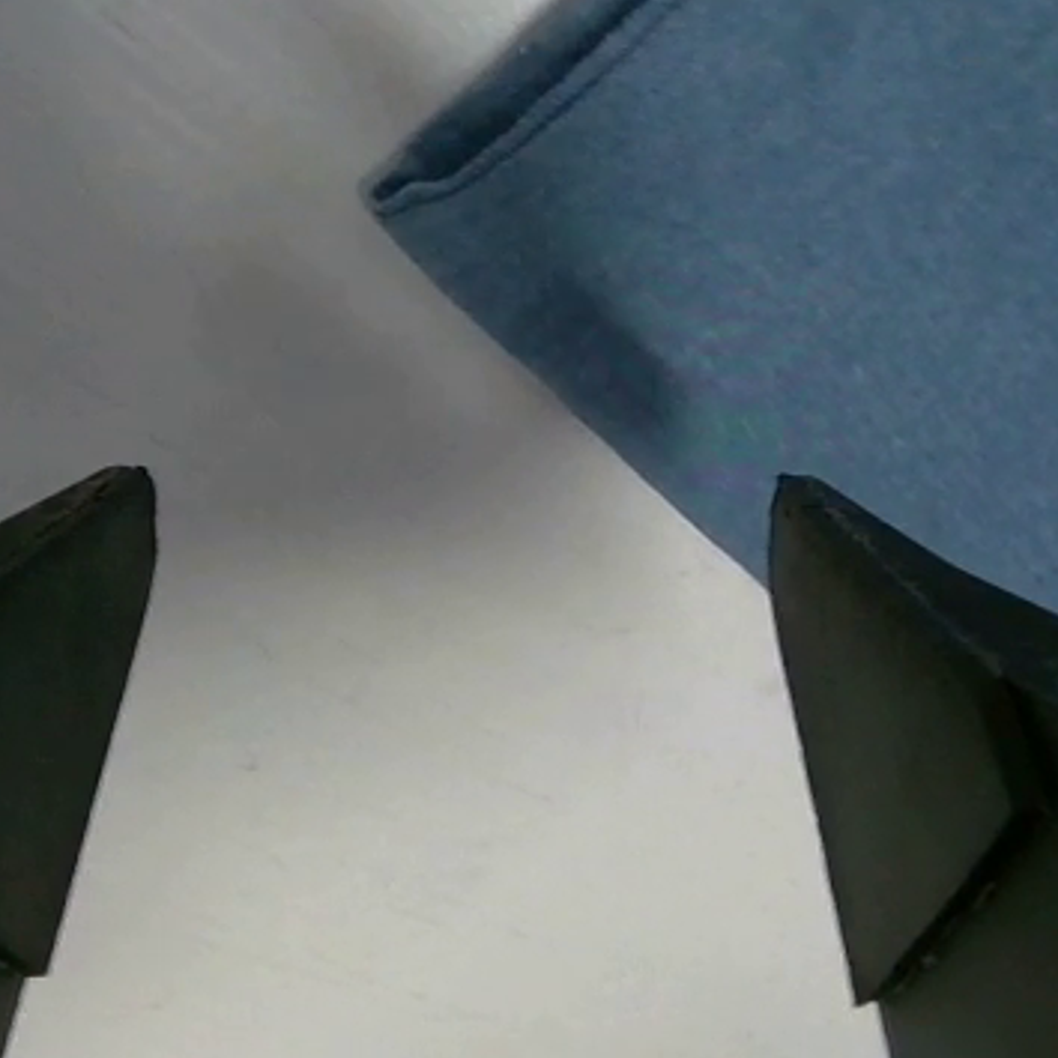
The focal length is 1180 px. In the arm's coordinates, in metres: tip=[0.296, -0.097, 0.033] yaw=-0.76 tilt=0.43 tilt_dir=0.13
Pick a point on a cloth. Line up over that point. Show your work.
Cloth: at (993, 168)
Spot straight below the gripper: (416, 399)
Offset right in the picture ≈ 0.086 m
Offset up in the picture ≈ 0.028 m
Picture right, in the arm's axes = (cos(yaw), sin(yaw)) = (cos(-0.76), sin(-0.76)) = (0.725, -0.689)
Picture up, in the arm's axes = (-sin(yaw), cos(yaw)) = (0.689, 0.725)
Move = offset right * picture right + offset up * picture up = 0.086 * (0.725, -0.689) + 0.028 * (0.689, 0.725) = (0.082, -0.039) m
Goal = tip + move = (0.296, -0.097) + (0.082, -0.039) = (0.378, -0.136) m
Distance to move = sqrt(0.082^2 + (-0.039)^2) = 0.091 m
Already lined up (within 0.02 m)? 0.091 >= 0.02, so no
